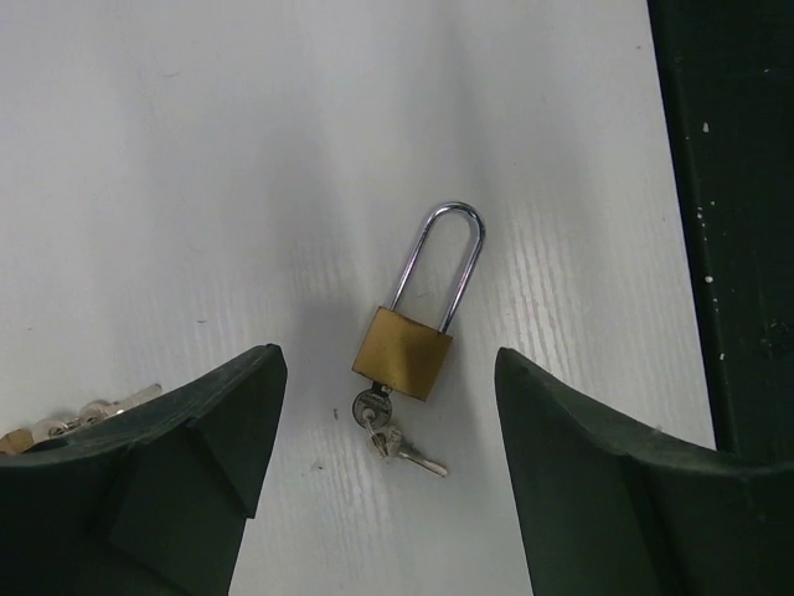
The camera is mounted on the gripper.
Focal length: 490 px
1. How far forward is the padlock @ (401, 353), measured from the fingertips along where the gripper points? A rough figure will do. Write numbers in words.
Fifteen millimetres.
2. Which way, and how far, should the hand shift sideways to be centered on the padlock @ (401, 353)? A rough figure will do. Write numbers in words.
Right: four millimetres.
